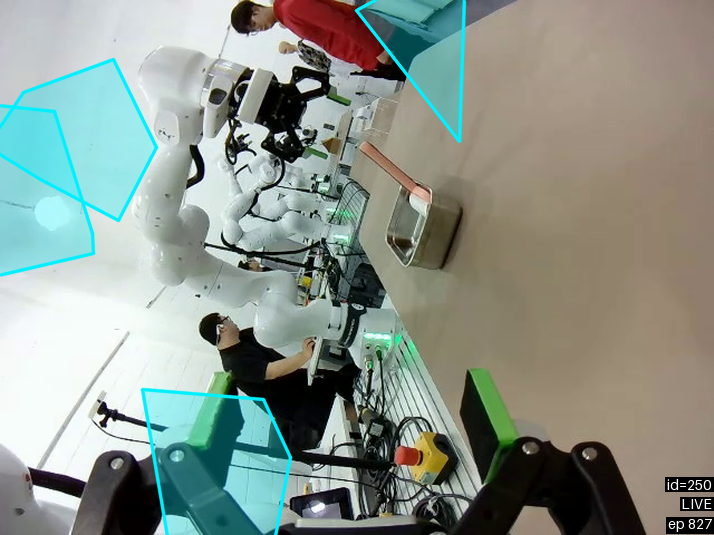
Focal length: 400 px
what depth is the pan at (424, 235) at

~57.6 cm

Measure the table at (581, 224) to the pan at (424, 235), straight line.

~26.3 cm

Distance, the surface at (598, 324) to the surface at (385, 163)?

~41.4 cm

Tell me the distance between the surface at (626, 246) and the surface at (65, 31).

~521.5 cm

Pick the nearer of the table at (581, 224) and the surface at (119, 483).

the surface at (119, 483)

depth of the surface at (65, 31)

~307.1 cm

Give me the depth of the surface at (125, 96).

~362.1 cm

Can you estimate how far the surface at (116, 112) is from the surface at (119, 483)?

~479.0 cm

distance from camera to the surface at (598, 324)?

~29.4 cm

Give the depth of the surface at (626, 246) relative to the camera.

~28.0 cm

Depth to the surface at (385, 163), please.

~61.3 cm

